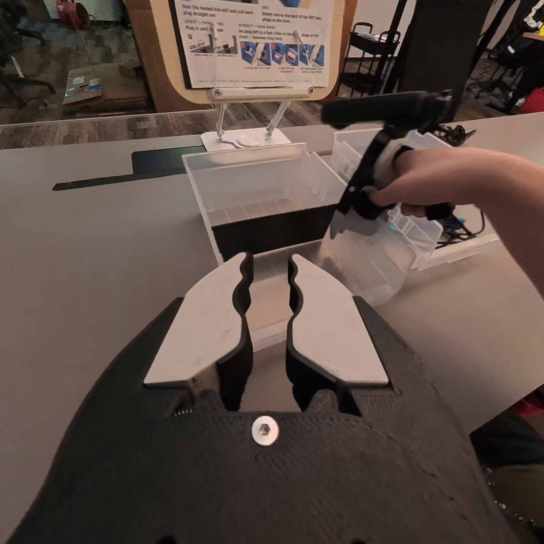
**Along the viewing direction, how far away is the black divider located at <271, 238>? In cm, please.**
32.7

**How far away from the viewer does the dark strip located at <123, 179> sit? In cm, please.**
46.1

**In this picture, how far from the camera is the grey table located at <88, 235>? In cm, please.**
36.6

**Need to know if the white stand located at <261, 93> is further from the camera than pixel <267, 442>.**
yes

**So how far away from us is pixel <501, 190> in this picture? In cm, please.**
20.1

